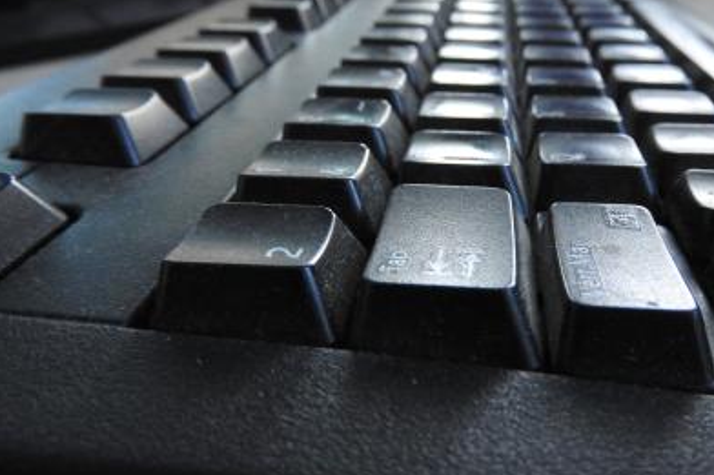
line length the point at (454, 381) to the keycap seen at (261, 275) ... 2.0 cm
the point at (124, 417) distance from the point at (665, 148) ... 7.4 cm
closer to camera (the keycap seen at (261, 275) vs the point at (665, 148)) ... the keycap seen at (261, 275)
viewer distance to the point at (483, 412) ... 9.6 cm
